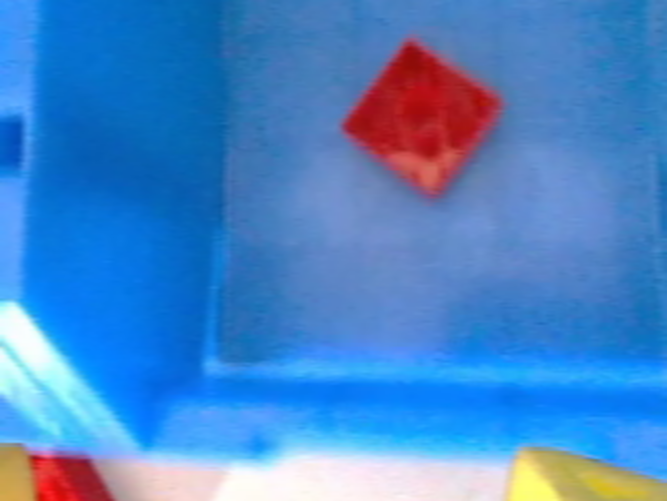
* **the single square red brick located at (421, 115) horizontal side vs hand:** Right.
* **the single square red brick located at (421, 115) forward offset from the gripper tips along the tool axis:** 5 in.
